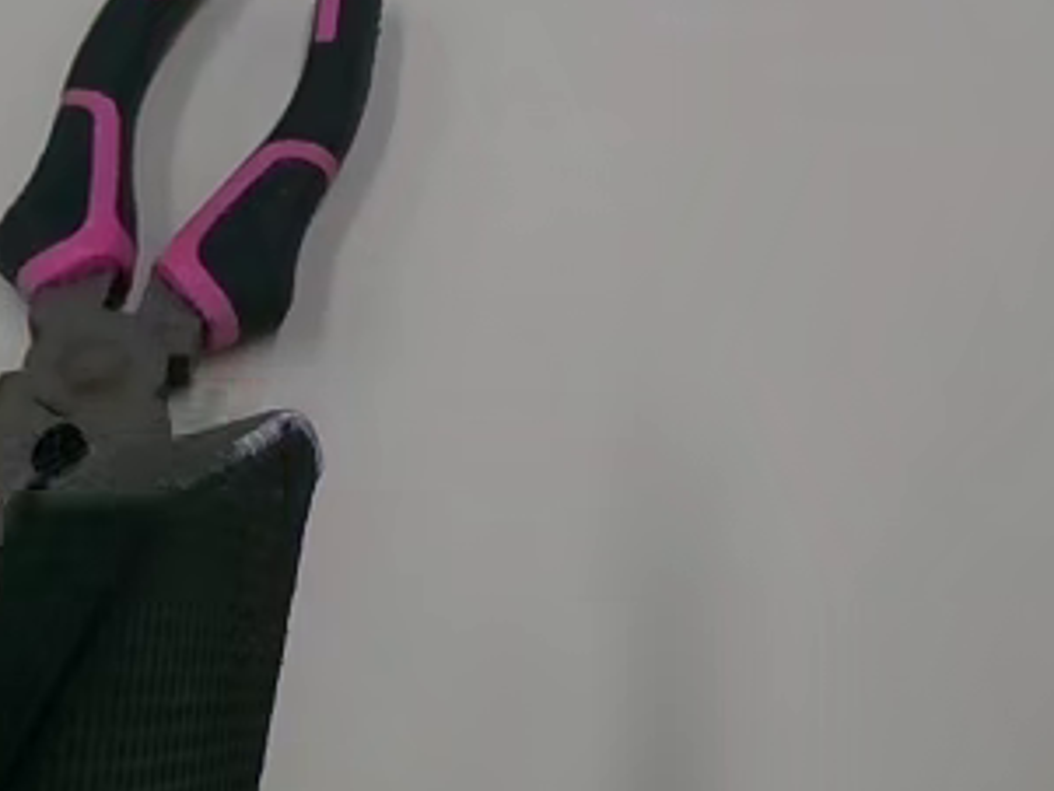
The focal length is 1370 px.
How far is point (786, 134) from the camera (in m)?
0.304
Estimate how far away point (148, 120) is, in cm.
25.6
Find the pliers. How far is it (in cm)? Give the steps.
Location: (82, 407)
Edge pixels: (12, 208), (275, 331)
Size in the image = √((275 − 12)² + (331 − 208)²) = 290 px
True size ≈ 4.8 cm
Depth = focal length × true size / size in the image = 1370 × 4.8 / 290 = 22.7 cm
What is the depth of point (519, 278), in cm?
25.8
